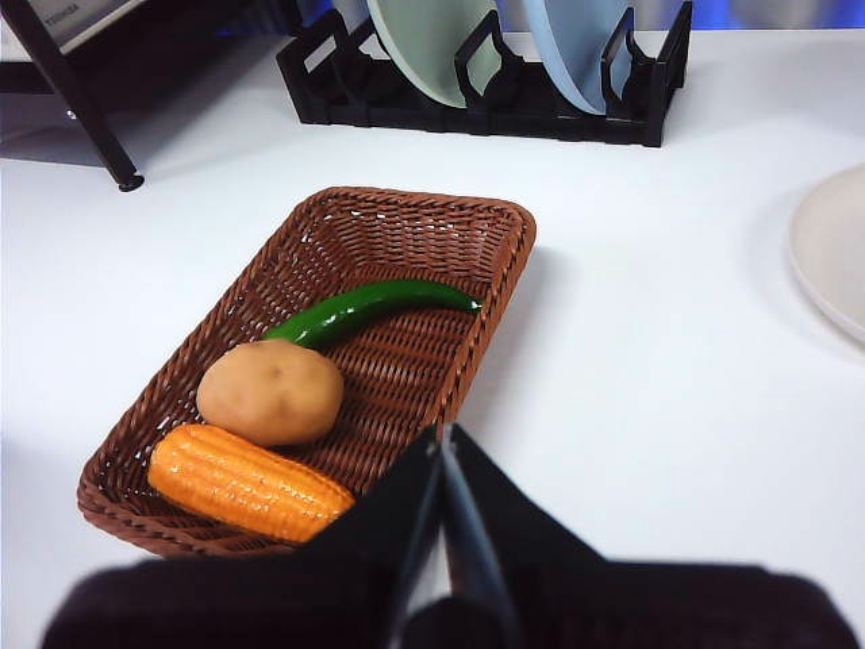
The z-distance from the camera to the corn is 32.2 centimeters.
In the depth comparison of the potato and the cucumber, the closer one is the potato.
The distance between the lens and the basket is 48.2 centimeters.
